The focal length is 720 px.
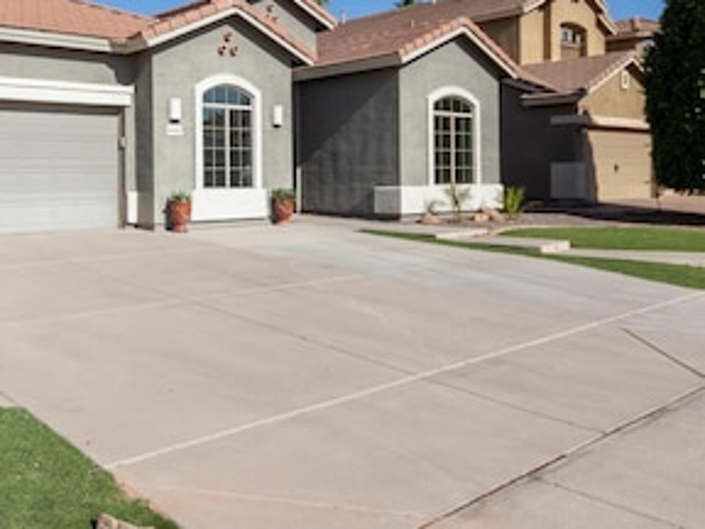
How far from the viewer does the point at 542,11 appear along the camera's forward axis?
30646mm

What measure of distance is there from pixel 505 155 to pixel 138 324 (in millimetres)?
21237

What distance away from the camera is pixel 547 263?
1219 centimetres

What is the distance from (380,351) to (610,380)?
5.81 feet

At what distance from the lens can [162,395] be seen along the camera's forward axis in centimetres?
509

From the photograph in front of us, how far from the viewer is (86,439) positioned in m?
4.22

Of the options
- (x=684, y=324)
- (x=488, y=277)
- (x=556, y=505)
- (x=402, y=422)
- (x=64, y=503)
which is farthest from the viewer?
(x=488, y=277)

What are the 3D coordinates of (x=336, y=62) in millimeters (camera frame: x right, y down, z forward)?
(-429, -5108, 18016)

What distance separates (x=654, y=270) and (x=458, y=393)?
7296mm

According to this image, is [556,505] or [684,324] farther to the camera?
[684,324]

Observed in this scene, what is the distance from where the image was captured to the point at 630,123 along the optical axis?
26.7m

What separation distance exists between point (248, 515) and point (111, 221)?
40.5 feet

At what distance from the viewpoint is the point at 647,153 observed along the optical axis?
93.2 ft

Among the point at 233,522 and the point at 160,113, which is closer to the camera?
the point at 233,522

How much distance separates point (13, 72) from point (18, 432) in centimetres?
1073

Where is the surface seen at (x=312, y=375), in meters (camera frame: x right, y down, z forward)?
(-0.36, 0.85, 5.86)

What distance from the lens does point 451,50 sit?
18335 millimetres

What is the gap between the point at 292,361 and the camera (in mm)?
6191

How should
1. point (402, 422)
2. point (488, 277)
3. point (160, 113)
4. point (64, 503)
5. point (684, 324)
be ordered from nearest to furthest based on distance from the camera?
point (64, 503)
point (402, 422)
point (684, 324)
point (488, 277)
point (160, 113)

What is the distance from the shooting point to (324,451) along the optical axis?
14.5 feet

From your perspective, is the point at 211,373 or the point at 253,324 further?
the point at 253,324

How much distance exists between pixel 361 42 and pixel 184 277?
39.3 ft

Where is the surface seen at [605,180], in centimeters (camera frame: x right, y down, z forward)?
(815, -298, 2625)
